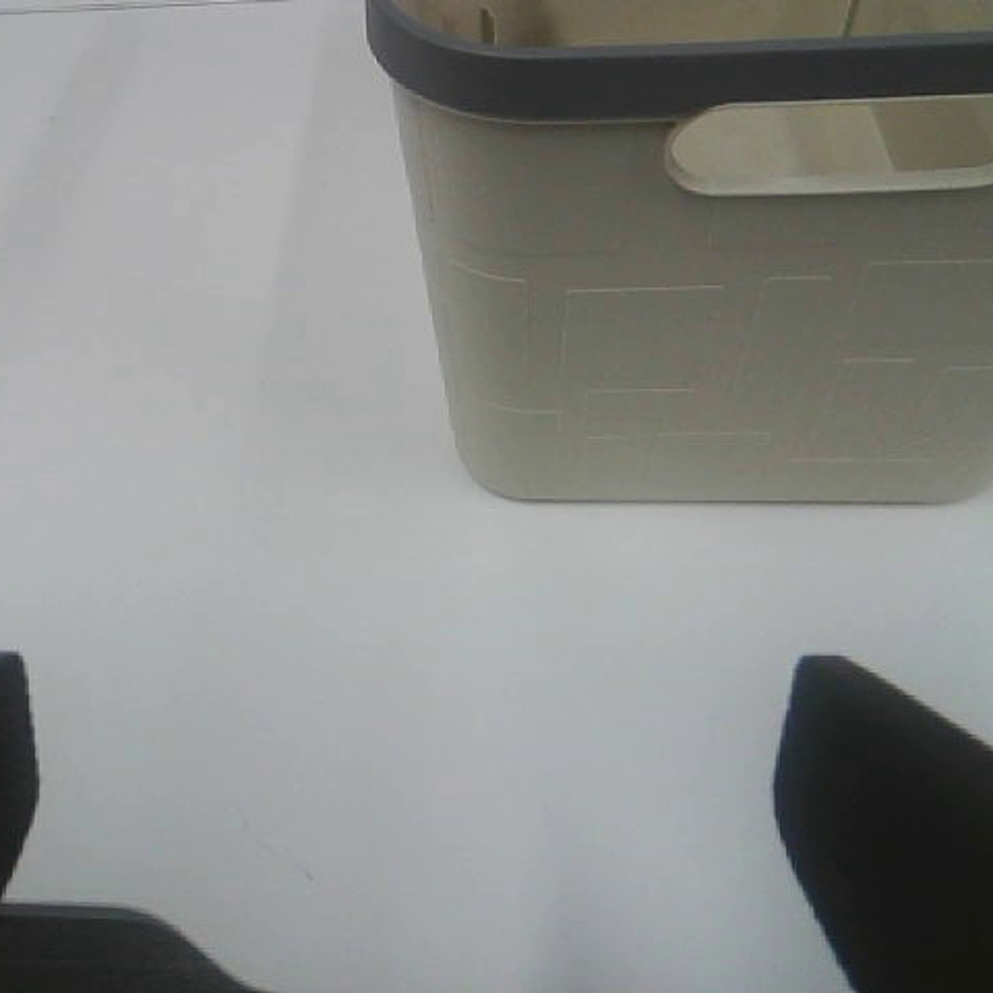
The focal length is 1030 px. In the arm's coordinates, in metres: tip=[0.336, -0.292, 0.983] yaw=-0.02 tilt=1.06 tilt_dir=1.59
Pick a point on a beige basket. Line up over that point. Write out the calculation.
Beige basket: pixel (698, 352)
Where the gripper would land: below the picture
Offset right in the picture ≈ 0.074 m
Offset up in the picture ≈ 0.141 m
Picture right, in the arm's axes = (cos(yaw), sin(yaw)) = (cos(-0.02), sin(-0.02)) = (1.000, -0.020)
Picture up, in the arm's axes = (-sin(yaw), cos(yaw)) = (0.020, 1.000)
Move = offset right * picture right + offset up * picture up = 0.074 * (1.000, -0.020) + 0.141 * (0.020, 1.000) = (0.077, 0.140) m
New position = tip + move = (0.336, -0.292) + (0.077, 0.140) = (0.413, -0.152) m
Length of the move = sqrt(0.077^2 + 0.140^2) = 0.160 m
Lined up already (within 0.02 m)? 0.160 >= 0.02, so no
